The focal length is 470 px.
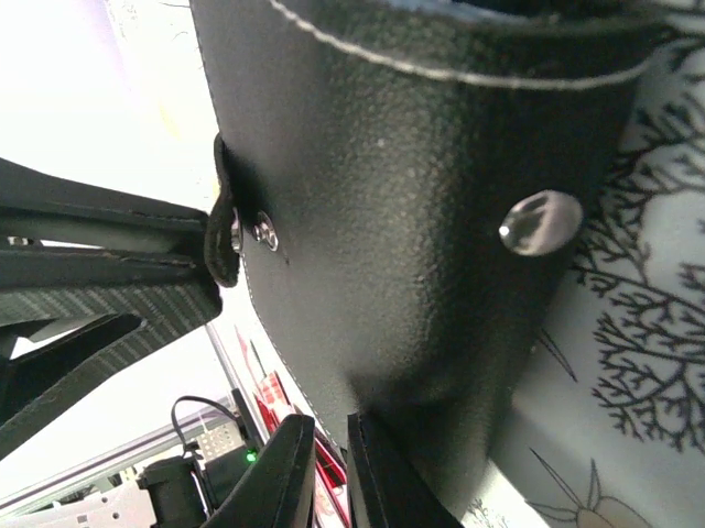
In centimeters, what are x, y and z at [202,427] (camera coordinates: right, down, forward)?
(-25.9, 28.1, 79.6)

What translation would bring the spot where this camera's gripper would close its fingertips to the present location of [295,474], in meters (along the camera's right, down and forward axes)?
(-0.005, -0.004, -0.028)

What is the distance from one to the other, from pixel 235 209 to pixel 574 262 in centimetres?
7.5

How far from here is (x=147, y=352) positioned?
0.099 m

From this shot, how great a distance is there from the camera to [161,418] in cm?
82.7

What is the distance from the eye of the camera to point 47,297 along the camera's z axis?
78 mm

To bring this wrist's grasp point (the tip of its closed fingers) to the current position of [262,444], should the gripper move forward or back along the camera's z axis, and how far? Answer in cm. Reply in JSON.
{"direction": "forward", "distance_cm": 44.3}

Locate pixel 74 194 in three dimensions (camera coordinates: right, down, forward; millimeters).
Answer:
(-55, -14, 91)

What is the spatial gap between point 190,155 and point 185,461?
1.177ft

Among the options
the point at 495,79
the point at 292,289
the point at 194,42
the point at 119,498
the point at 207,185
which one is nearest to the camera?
the point at 495,79

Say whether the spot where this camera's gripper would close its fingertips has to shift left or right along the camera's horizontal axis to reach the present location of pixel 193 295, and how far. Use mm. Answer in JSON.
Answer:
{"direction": "left", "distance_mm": 28}

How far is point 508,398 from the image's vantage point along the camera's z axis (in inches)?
2.70

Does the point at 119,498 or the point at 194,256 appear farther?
the point at 119,498

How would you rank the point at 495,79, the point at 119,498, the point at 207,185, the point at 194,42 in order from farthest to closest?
the point at 119,498, the point at 207,185, the point at 194,42, the point at 495,79

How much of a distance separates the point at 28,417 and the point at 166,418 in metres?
0.813

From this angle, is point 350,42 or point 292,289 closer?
point 350,42

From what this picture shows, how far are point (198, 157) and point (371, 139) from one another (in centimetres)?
23.4

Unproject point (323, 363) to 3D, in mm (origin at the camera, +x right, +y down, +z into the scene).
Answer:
(-6, 22, 102)

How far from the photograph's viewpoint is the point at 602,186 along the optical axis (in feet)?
0.148

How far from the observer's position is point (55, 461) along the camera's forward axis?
0.749 m

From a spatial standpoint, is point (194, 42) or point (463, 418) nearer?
point (463, 418)

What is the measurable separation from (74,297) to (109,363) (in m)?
0.024

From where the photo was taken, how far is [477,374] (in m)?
0.060

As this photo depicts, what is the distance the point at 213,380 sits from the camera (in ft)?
2.781

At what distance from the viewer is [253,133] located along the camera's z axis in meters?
0.080

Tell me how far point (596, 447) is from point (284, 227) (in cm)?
5.8

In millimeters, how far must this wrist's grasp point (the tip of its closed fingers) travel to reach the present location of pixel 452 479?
24
